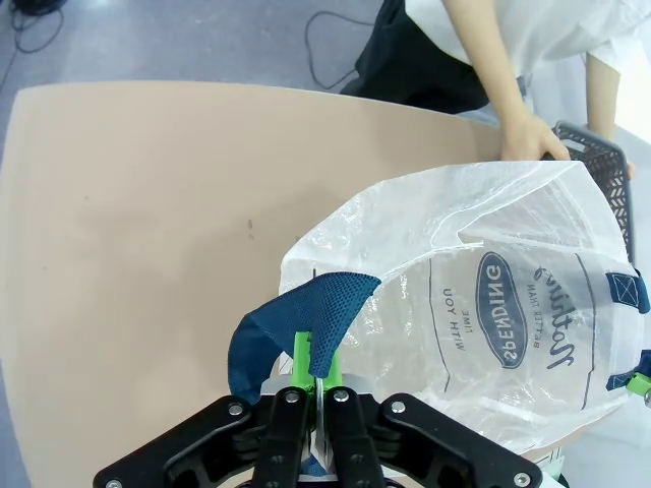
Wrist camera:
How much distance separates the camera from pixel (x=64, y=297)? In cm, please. approximately 33.5 centimetres
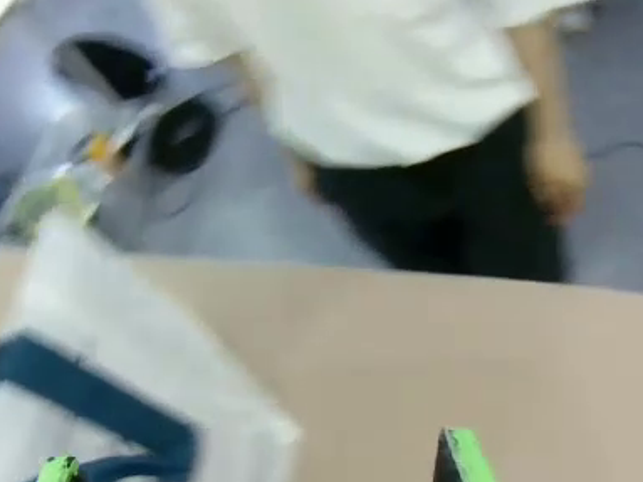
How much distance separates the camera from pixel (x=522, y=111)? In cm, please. approximately 72.4 centimetres
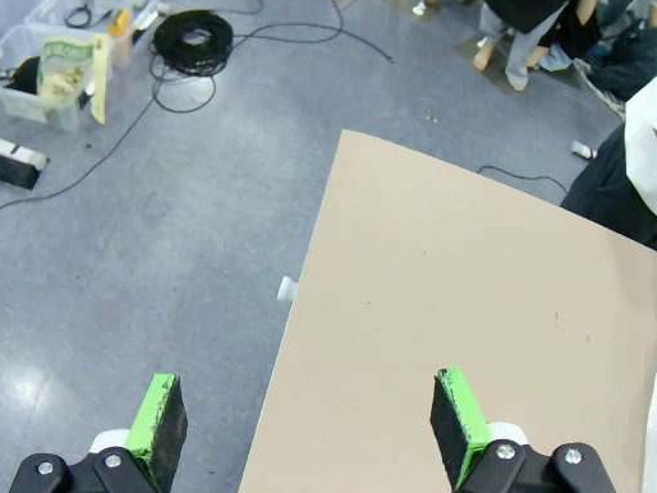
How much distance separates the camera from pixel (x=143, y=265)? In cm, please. approximately 126.9 centimetres
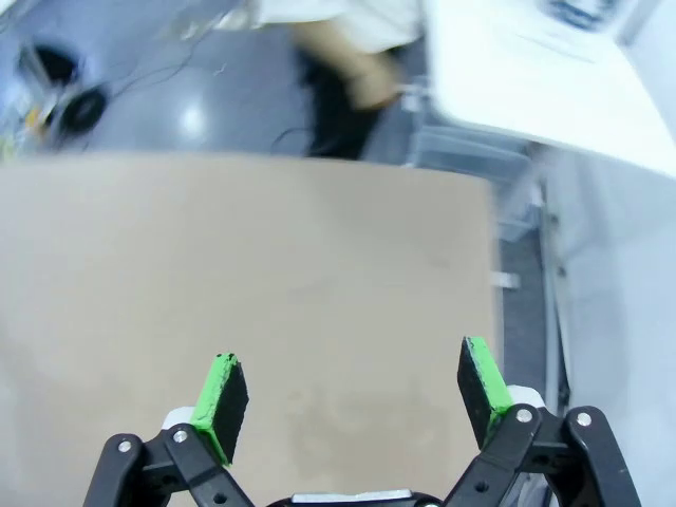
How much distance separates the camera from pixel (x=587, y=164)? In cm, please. approximately 122.9 centimetres
